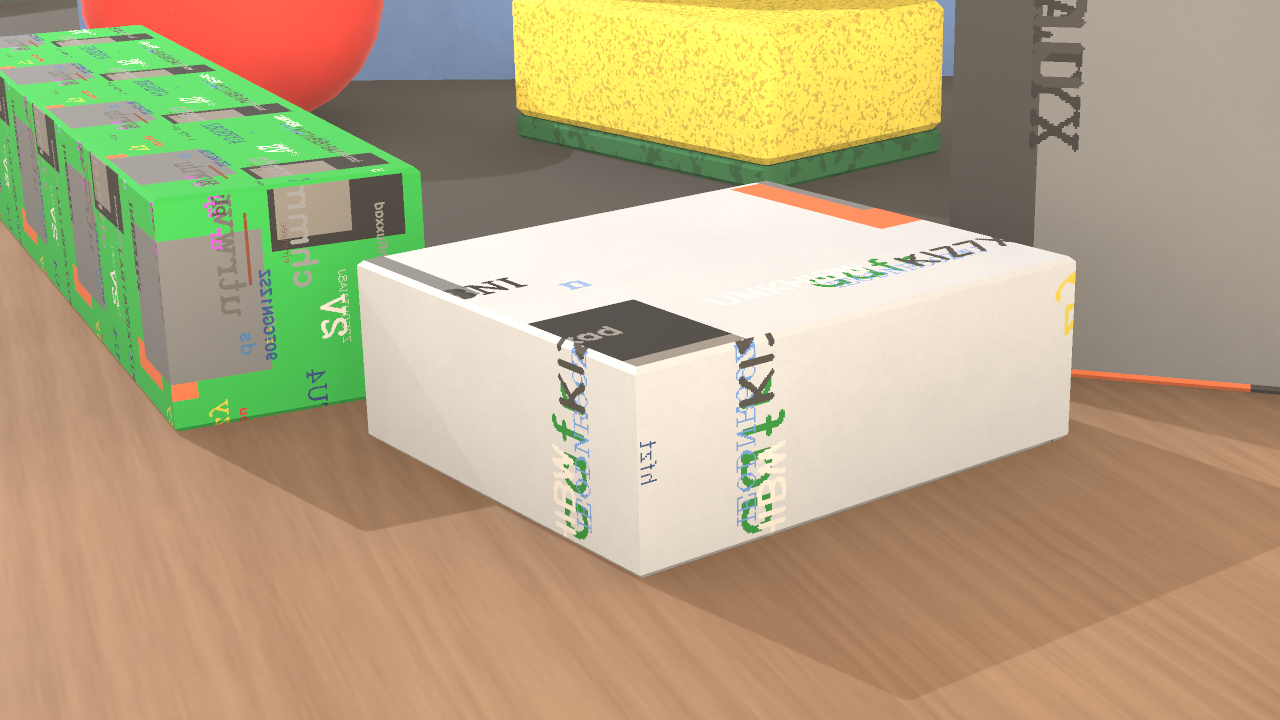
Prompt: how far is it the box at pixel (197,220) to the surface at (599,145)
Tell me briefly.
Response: My estimate is 8.2 in.

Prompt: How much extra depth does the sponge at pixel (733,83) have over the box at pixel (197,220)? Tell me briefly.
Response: 6.1 in behind.

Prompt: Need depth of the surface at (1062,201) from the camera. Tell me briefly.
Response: Somewhere near 12.5 in.

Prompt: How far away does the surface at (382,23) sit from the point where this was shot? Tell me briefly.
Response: Looks like 24.2 in.

